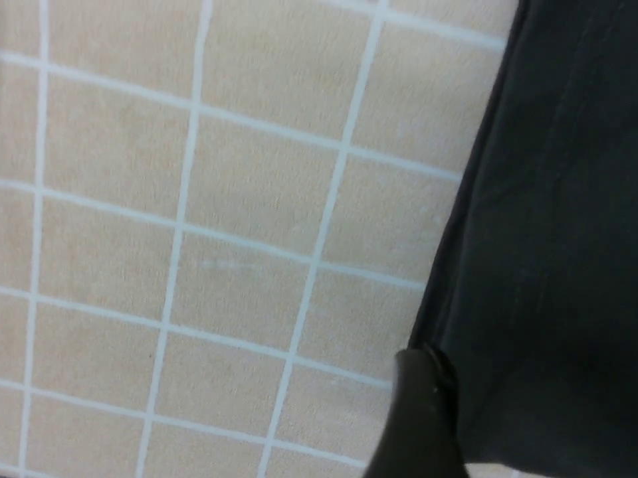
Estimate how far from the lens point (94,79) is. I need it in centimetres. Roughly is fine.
That's 18 centimetres.
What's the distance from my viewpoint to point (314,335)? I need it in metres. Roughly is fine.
That's 0.22 metres.
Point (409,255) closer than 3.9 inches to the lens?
No.
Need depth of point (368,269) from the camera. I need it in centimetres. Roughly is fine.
I'd estimate 20 centimetres.
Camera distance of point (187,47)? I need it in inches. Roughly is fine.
Depth: 7 inches.
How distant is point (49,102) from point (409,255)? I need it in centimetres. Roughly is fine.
Best guess: 12 centimetres.
